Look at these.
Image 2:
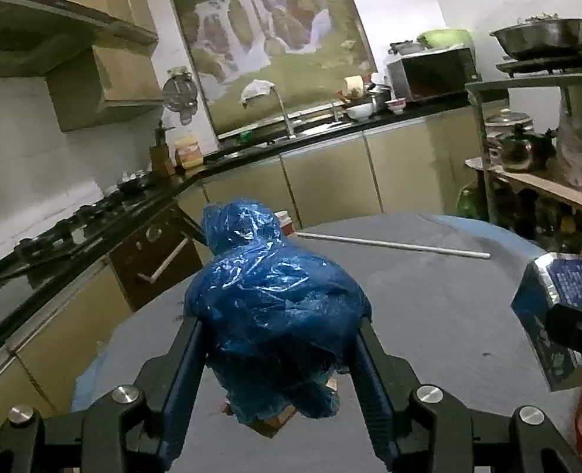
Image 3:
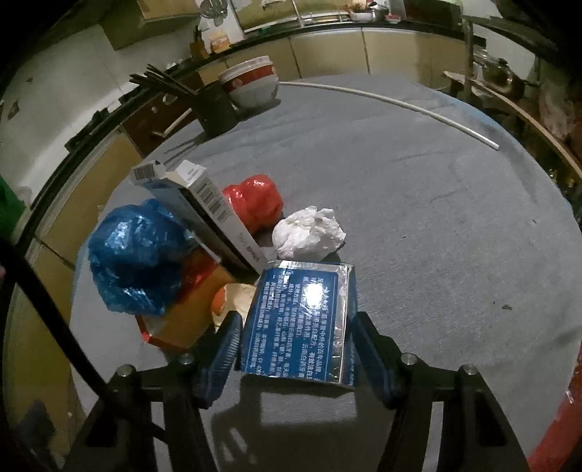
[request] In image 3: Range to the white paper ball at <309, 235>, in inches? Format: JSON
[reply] {"value_in": 6}
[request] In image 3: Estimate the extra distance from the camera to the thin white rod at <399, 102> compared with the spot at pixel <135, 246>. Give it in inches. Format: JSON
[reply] {"value_in": 8}
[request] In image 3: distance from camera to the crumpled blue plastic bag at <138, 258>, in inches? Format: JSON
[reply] {"value_in": 4}
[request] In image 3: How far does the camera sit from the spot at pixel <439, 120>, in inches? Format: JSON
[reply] {"value_in": 10}
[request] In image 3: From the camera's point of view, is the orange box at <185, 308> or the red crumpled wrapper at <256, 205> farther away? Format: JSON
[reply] {"value": "red crumpled wrapper"}
